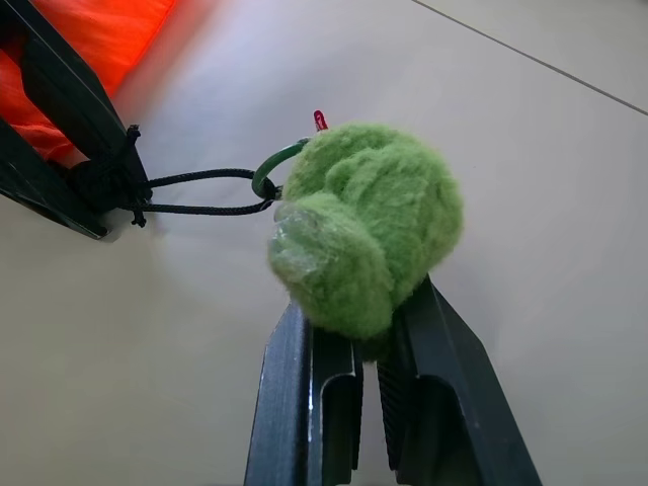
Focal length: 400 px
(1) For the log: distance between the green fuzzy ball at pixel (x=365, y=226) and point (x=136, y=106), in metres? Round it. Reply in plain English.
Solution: Looks like 0.15 meters.
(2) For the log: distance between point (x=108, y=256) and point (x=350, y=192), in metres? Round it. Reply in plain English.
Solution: Looks like 0.10 meters.
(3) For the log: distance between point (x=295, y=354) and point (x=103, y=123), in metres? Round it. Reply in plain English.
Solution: Looks like 0.11 meters.
